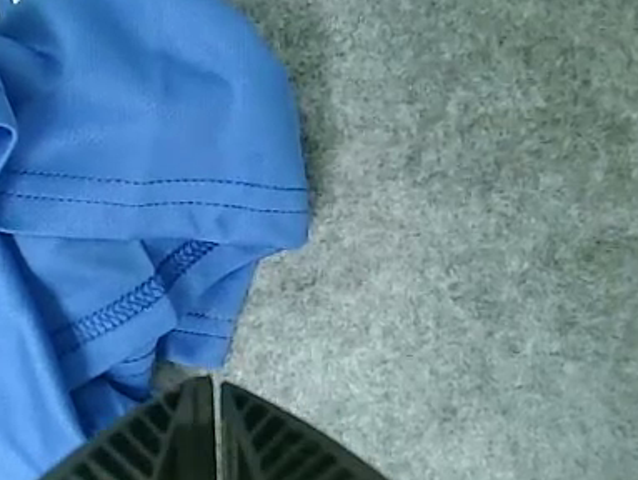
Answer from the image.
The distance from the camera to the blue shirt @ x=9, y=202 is 19.7 cm.
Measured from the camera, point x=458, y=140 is 24.6 cm away.
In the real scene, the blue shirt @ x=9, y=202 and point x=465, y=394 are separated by 15.6 cm, point to point.
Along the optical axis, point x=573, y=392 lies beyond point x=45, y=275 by 4.7 cm.
